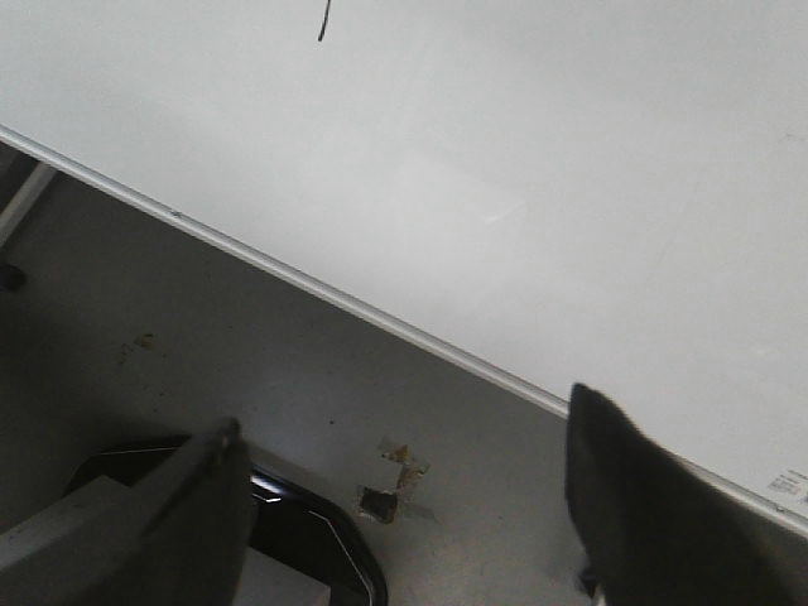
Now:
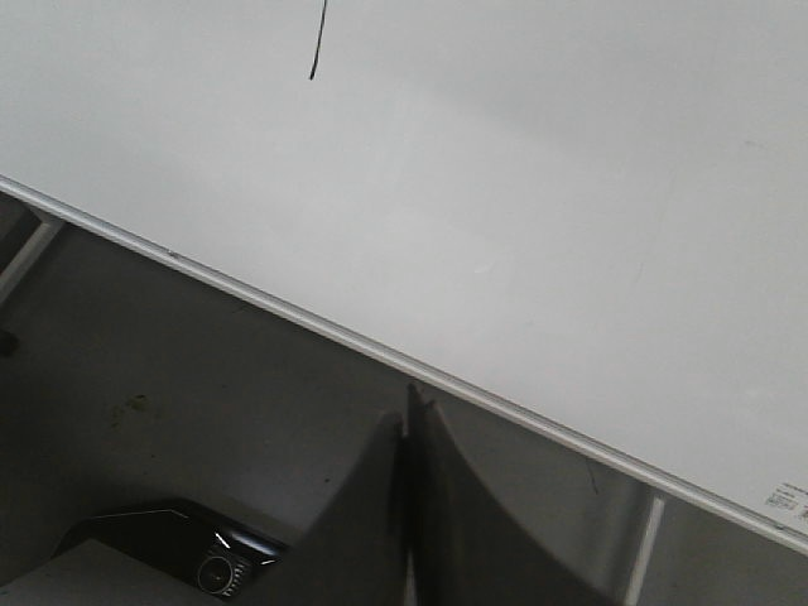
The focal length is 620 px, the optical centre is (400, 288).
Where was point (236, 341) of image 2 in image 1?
[243, 283]
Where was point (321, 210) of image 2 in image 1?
[329, 178]
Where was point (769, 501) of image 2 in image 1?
[772, 485]
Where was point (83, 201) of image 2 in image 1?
[83, 156]
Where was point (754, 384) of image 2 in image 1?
[768, 376]
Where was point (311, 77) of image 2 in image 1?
[319, 39]
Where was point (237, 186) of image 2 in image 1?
[242, 149]
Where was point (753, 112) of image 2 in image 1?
[796, 103]
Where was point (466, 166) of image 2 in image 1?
[483, 141]
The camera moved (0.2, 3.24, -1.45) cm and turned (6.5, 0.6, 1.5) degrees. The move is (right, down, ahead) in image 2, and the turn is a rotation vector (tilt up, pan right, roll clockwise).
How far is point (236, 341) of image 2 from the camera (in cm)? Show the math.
Same point in image 1: (243, 283)
Lens distortion: small
With the camera's turn undone = (243, 283) rotated by (-6.5, -0.6, -1.5) degrees = (236, 358)
Shift in y = 358 − 341 = 17 px
Pixels from centre = 358 − 288 = 70 px
Depth = (focal length × move down − pixels from centre × move ahead) ÷ shift = (620 × 3.24 − 70 × (-1.45)) ÷ 17 = (2008.8 − (-101.5)) ÷ 17 = 2110.3 ÷ 17 = 124.1 cm
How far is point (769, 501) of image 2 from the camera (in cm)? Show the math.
Same point in image 1: (772, 485)
Lens distortion: small
With the camera's turn undone = (772, 485) rotated by (-6.5, -0.6, -1.5) degrees = (785, 554)
Shift in y = 554 − 501 = 53 px
Pixels from centre = 554 − 288 = 266 px
Depth = (focal length × move down − pixels from centre × move ahead) ÷ shift = (620 × 3.24 − 266 × (-1.45)) ÷ 53 = (2008.8 − (-385.7)) ÷ 53 = 2394.5 ÷ 53 = 45.2 cm
